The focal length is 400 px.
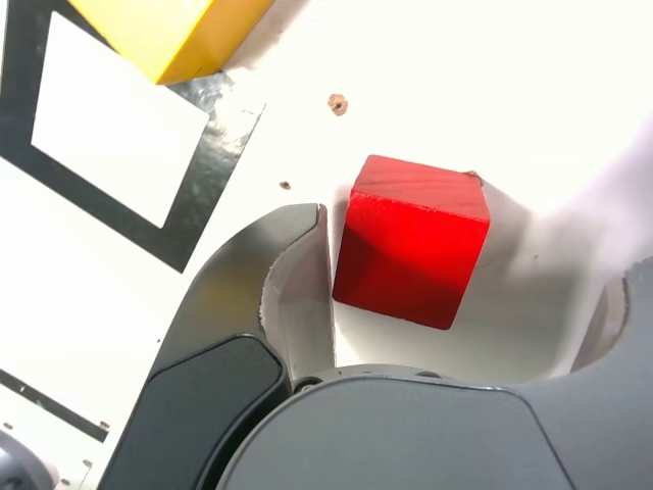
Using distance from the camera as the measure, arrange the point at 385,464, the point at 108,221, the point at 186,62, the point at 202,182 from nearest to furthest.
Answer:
the point at 385,464, the point at 186,62, the point at 202,182, the point at 108,221

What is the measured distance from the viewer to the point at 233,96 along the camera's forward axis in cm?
14.8

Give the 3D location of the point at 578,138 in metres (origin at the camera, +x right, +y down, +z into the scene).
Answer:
(0.082, -0.035, 0.127)

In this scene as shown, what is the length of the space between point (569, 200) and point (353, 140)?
7.8 cm

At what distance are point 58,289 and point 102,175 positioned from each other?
3.43 inches

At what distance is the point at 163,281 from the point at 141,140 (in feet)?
0.233

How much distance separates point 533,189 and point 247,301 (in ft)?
0.360

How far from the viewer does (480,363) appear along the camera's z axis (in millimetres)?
178

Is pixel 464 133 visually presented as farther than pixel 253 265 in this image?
Yes

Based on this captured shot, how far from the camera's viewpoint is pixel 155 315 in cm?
21.4

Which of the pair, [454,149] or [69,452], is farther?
[69,452]

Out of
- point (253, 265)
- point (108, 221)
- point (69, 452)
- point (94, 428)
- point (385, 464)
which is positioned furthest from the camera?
point (69, 452)

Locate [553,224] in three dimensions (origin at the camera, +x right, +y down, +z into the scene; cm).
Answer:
(8.2, -0.8, 14.2)

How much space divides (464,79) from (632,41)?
0.149 ft

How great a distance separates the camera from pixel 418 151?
14.1 cm

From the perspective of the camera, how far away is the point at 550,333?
16.2 cm

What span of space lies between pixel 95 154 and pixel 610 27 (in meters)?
0.194

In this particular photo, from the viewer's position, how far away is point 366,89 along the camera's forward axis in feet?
0.446

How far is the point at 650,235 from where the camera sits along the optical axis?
136mm

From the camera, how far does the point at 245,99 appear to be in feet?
0.484

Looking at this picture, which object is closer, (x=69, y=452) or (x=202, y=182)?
(x=202, y=182)

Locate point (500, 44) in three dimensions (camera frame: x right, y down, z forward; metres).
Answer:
(0.054, -0.061, 0.121)

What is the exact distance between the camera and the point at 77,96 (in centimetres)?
16.4
